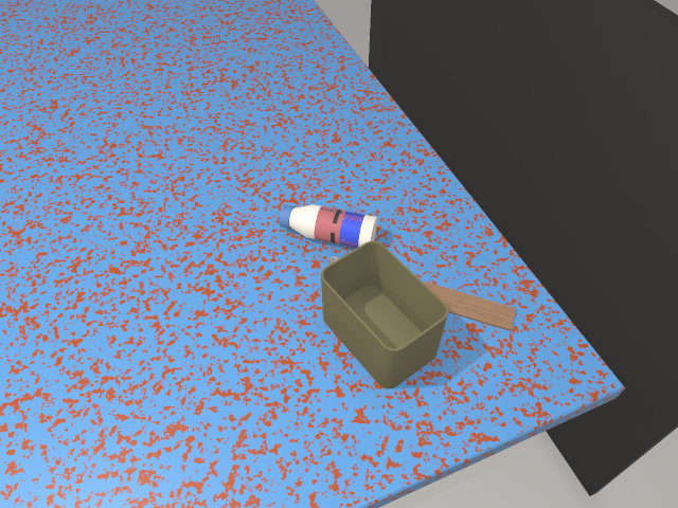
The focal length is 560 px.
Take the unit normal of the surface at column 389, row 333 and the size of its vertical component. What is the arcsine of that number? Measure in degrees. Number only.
90
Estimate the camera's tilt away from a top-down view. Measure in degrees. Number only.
39
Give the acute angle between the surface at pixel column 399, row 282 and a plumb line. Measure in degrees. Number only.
0
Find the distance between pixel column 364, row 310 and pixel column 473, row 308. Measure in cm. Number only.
13.2
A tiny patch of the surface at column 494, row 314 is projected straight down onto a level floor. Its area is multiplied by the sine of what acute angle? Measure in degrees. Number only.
90
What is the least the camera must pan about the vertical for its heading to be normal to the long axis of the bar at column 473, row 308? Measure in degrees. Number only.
21
